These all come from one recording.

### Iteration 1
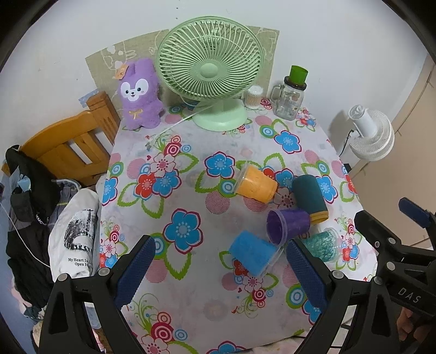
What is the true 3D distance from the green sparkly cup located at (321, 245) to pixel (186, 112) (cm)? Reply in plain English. Close to 53.5 centimeters.
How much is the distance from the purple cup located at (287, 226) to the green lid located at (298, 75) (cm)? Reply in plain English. Straight line: 41.4 centimeters.
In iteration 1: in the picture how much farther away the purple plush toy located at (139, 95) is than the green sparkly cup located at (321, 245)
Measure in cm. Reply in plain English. The purple plush toy located at (139, 95) is 11.6 centimeters farther back.

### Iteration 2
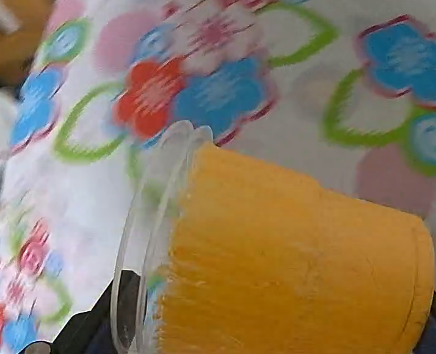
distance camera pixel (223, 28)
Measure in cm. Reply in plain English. Pixel (223, 28) sits about 27.9 centimeters away.
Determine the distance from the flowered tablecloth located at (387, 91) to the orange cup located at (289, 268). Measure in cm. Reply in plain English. Looks like 19.7 centimeters.
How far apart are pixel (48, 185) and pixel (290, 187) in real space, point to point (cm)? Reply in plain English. I get 23.3 centimeters.

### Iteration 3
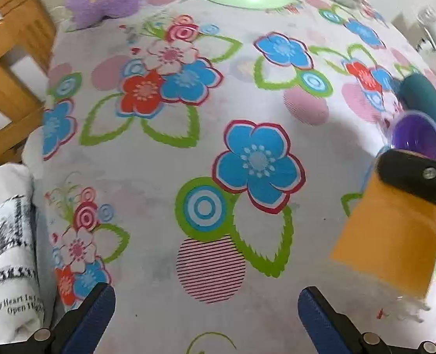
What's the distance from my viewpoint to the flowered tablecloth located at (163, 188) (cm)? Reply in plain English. It's roughly 21.3 centimeters from the lens.
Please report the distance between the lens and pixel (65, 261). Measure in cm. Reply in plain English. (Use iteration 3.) Its depth is about 18.5 centimeters.

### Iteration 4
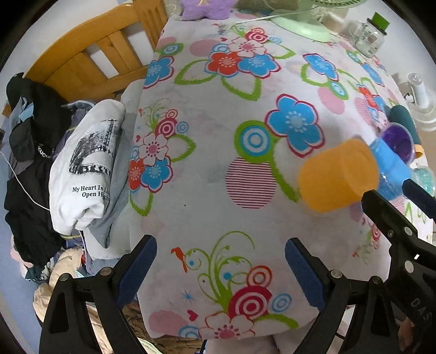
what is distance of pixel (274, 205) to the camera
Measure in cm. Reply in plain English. Its depth is about 18.0 centimeters.
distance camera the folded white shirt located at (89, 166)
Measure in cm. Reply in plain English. About 27.7 centimeters from the camera.
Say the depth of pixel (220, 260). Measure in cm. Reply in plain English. Maybe 17.3 centimeters.
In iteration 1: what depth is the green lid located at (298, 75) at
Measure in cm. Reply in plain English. Estimated at 35.7 centimeters.
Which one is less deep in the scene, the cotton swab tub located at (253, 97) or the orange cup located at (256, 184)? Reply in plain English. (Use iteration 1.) The orange cup is the nearer one.

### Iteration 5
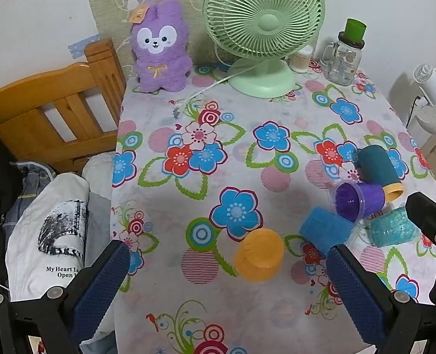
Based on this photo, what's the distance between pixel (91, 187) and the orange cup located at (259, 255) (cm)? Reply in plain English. It's about 54.5 centimeters.
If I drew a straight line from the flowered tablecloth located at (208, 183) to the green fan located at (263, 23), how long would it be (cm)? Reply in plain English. About 29.6 centimeters, straight-line.
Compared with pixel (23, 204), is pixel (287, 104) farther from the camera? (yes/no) no
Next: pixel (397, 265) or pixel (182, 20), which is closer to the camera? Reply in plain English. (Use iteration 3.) Pixel (397, 265) is closest.
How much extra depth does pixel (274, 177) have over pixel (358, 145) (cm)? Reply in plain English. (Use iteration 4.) I'd say 8.2 centimeters.
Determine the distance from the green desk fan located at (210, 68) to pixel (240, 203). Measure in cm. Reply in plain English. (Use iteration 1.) Straight line: 28.9 centimeters.
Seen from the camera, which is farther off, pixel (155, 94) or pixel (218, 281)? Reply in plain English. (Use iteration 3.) Pixel (155, 94), it's more distant.
